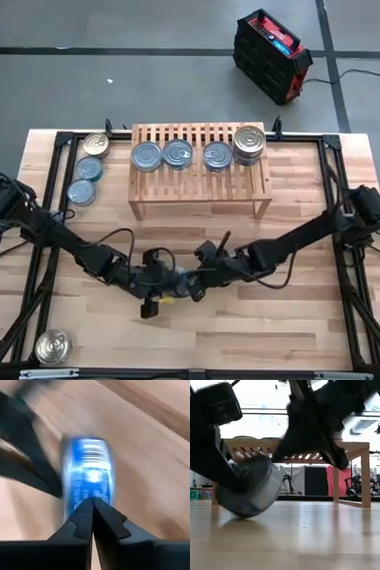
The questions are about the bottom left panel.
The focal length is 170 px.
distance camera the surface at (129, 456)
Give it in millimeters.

180 millimeters

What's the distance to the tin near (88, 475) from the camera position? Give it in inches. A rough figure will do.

5 inches

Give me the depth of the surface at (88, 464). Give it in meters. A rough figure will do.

0.13 meters

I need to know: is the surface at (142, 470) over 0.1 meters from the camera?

yes

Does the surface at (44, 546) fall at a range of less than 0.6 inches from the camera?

no

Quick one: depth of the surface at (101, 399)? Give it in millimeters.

211 millimeters

